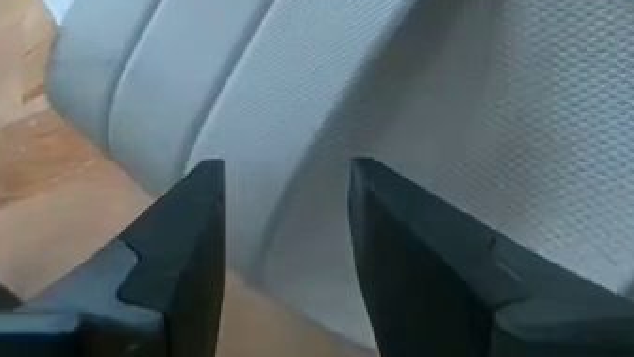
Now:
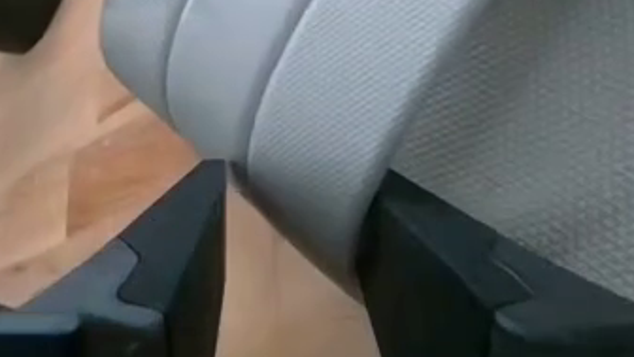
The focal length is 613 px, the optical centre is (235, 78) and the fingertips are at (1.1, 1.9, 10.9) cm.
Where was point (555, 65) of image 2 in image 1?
[410, 111]
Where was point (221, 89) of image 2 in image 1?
[156, 144]
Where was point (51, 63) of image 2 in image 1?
out of view
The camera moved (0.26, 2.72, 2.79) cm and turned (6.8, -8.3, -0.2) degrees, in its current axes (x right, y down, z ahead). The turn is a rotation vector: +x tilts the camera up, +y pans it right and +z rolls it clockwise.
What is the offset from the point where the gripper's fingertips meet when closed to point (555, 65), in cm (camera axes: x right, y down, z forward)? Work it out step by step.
In image 1: (410, 111)
Lens distortion: small
With the camera's turn undone = (410, 111) rotated by (-6.8, 8.3, 0.2) degrees = (514, 190)
Parallax in y = 190 − 65 = 125 px
Pixels from centre = 190 − 78 = 112 px
Depth = (focal length × move down − pixels from centre × move ahead) ÷ parallax = (613 × 2.72 − 112 × 2.79) ÷ 125 = (1667.36 − 312.48) ÷ 125 = 1354.88 ÷ 125 = 10.8 cm
Right of the camera = (x − centre x) × depth ÷ focal length = (555 − 235) × 10.8 ÷ 613 = 5.6 cm
Down from the camera = (y − centre y) × depth ÷ focal length = (65 − 78) × 10.8 ÷ 613 = -0.2 cm
From the fingertips = (right, down, depth) − fingertips = (5.6, -0.2, 10.8) − (1.1, 1.9, 10.9) = (4.5, -2.1, -0.1) cm
Would closing now pinch that exact spot? no
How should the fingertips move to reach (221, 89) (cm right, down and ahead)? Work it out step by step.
In image 1: (156, 144)
Lens distortion: small
With the camera's turn undone = (156, 144) rotated by (-6.8, 8.3, 0.2) degrees = (244, 218)
Parallax in y = 218 − 89 = 129 px
Pixels from centre = 218 − 78 = 140 px
Depth = (focal length × move down − pixels from centre × move ahead) ÷ parallax = (613 × 2.72 − 140 × 2.79) ÷ 129 = (1667.36 − 390.6) ÷ 129 = 1276.76 ÷ 129 = 9.9 cm
Right of the camera = (x − centre x) × depth ÷ focal length = (221 − 235) × 9.9 ÷ 613 = -0.2 cm
Down from the camera = (y − centre y) × depth ÷ focal length = (89 − 78) × 9.9 ÷ 613 = 0.2 cm
From the fingertips = (right, down, depth) − fingertips = (-0.2, 0.2, 9.9) − (1.1, 1.9, 10.9) = (-1.3, -1.7, -1.0) cm
Would closing now pinch that exact spot? no
